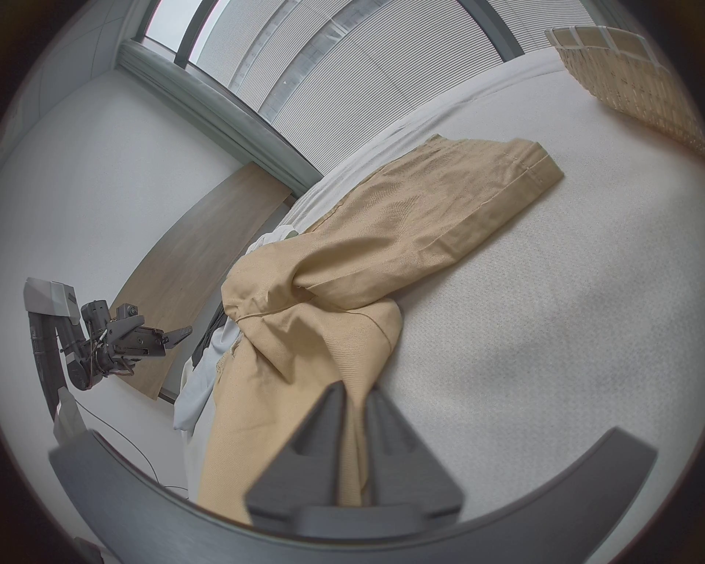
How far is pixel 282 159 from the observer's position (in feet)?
3.563

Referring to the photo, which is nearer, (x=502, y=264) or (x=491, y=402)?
(x=491, y=402)

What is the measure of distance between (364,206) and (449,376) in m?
0.158

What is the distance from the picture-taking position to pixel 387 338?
0.089 meters

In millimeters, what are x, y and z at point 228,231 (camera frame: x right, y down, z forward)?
(-695, -290, 940)

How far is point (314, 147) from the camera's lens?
1099 mm

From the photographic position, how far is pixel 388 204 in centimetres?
15.5

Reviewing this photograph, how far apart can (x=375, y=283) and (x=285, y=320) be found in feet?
0.216

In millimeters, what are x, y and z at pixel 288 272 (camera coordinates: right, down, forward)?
(-43, -7, 124)

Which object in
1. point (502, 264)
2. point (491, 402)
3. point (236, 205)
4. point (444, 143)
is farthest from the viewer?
point (236, 205)

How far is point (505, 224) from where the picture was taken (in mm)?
82

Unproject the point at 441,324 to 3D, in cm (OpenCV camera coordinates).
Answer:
(4.2, 2.0, 8.3)

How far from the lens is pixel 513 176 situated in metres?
0.078

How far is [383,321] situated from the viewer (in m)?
0.091

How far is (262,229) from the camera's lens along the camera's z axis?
3.726 feet

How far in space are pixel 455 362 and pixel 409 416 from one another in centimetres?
3.0

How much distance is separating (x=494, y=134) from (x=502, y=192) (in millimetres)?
122

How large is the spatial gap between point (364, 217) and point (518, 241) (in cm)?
11.9

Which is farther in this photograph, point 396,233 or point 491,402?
point 396,233

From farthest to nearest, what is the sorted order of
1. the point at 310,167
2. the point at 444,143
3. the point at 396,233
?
1. the point at 310,167
2. the point at 444,143
3. the point at 396,233

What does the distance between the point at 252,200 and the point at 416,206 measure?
1254mm

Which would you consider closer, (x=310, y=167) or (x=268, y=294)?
(x=268, y=294)

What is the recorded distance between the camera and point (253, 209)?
1.070m
